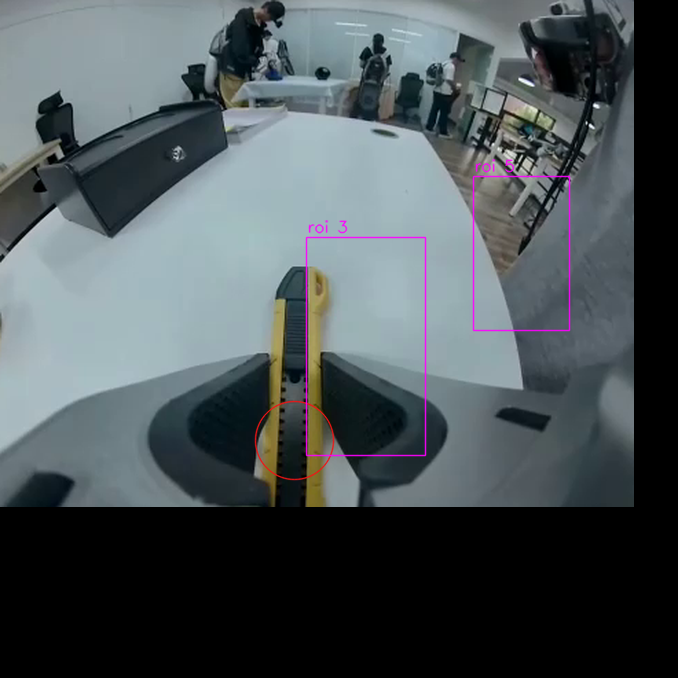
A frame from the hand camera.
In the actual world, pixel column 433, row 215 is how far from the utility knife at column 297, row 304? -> 0.198 m
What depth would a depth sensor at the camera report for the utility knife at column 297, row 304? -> 0.114 m
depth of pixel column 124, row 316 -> 0.108 m
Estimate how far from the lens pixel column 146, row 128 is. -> 0.197 m
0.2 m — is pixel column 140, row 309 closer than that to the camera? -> yes
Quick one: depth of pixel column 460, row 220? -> 0.225 m
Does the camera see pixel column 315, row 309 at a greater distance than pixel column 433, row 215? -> no
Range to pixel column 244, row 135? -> 0.343 m
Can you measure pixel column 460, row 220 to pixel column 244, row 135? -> 0.374 m
